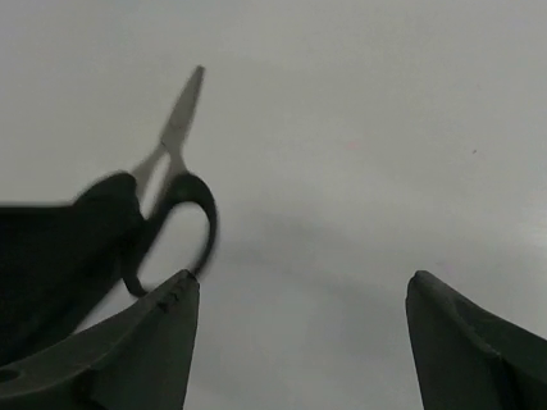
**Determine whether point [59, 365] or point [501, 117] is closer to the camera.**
point [59, 365]

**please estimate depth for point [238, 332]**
0.401 m

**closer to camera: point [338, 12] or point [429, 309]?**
point [429, 309]

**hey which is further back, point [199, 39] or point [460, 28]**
point [199, 39]

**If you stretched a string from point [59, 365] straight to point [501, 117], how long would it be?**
0.316 m

